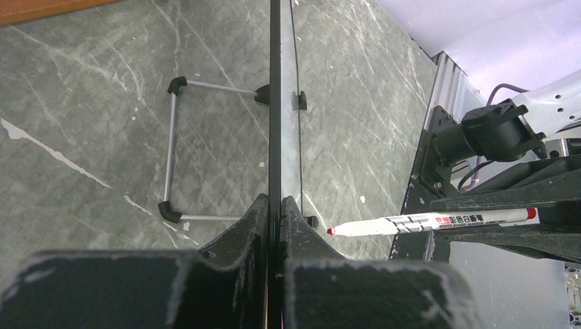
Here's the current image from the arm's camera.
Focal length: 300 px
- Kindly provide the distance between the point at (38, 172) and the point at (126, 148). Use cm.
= 7.0
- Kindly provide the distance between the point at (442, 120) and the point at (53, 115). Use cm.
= 61.1
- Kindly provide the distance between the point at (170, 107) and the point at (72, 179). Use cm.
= 11.6
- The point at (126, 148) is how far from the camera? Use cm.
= 28.6
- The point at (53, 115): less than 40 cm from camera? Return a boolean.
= true
